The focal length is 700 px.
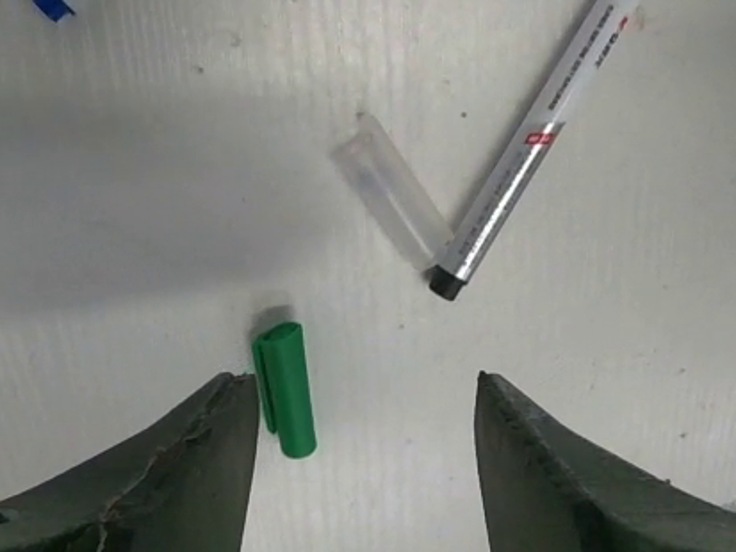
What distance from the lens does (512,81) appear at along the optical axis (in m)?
0.20

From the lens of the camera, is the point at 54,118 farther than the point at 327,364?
No

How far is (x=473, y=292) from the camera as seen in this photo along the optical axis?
21.5 cm

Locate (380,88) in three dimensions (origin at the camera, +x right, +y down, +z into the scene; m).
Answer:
(0.003, -0.049, 0.186)

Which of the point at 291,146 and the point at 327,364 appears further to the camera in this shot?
the point at 327,364

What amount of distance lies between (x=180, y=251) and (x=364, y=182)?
0.05 m

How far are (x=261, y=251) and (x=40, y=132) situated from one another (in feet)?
0.20

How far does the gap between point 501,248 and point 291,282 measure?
6.4 centimetres

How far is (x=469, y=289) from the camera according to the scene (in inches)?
8.42

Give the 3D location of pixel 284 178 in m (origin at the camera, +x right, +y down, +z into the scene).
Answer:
(-0.022, -0.026, 0.187)

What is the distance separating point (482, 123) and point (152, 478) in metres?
0.14

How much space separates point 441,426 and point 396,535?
0.04 m

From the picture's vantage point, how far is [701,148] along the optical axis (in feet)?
0.72

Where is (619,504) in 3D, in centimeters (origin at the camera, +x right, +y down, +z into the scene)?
(2.9, 2.6, 7.8)

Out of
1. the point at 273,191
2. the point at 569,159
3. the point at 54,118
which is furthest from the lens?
the point at 569,159

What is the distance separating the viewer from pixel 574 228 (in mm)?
217

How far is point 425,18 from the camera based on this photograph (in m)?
0.18

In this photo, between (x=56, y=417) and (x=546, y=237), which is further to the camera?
(x=546, y=237)

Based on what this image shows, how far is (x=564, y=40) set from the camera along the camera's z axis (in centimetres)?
19.5

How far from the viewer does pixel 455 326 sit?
217 mm

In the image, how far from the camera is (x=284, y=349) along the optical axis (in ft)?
0.64

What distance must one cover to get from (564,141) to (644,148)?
0.091 feet

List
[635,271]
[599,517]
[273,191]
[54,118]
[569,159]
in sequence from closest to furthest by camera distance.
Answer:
1. [599,517]
2. [54,118]
3. [273,191]
4. [569,159]
5. [635,271]
